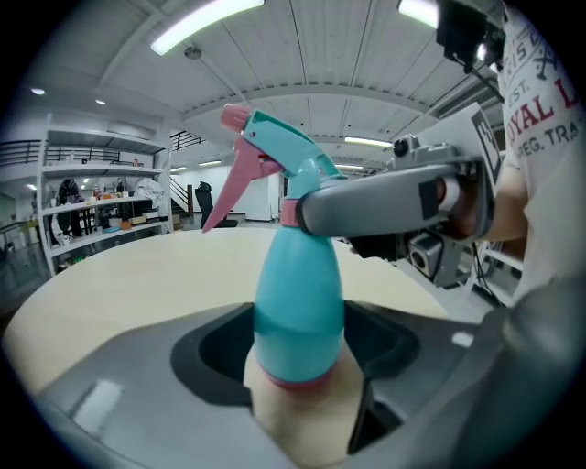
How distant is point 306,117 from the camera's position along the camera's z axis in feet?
8.652

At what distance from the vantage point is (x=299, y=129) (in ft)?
10.546

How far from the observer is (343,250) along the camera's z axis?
0.456 meters

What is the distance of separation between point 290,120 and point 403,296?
386.0 cm

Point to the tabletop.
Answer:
(128, 275)

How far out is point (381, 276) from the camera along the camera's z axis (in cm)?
28.7

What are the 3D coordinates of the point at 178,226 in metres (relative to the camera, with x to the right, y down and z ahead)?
(-2.834, -0.195, 2.758)

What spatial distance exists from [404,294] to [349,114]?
357.6 centimetres

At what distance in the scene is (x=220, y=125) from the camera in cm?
277.5

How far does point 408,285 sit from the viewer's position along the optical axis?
0.780ft

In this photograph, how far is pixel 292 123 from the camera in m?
2.901

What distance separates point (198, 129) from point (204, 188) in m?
2.171

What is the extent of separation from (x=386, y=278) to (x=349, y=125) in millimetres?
3949

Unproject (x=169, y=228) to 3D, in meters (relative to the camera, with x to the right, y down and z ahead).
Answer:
(-2.270, -0.112, 1.998)

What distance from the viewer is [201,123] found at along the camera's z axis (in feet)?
8.106

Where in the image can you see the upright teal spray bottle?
[298,275]
